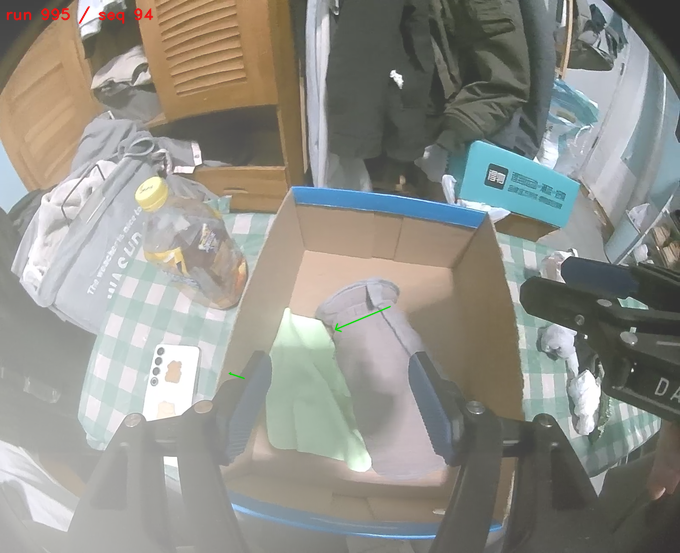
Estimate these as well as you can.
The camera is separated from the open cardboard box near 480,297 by 25.2 centimetres.
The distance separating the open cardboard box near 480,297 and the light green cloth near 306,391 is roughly 20.9 centimetres.
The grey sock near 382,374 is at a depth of 22.5 centimetres.
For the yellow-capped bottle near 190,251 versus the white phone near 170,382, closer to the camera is the yellow-capped bottle.
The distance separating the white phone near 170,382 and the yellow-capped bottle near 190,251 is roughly 17.6 centimetres.
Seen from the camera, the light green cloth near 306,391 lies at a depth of 25.3 centimetres.
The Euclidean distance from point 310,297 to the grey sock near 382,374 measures 14.3 centimetres.
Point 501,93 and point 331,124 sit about 37.3 centimetres from each other.
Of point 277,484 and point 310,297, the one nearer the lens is point 277,484.
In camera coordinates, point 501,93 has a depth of 32.6 centimetres.
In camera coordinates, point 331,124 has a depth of 49.0 centimetres.
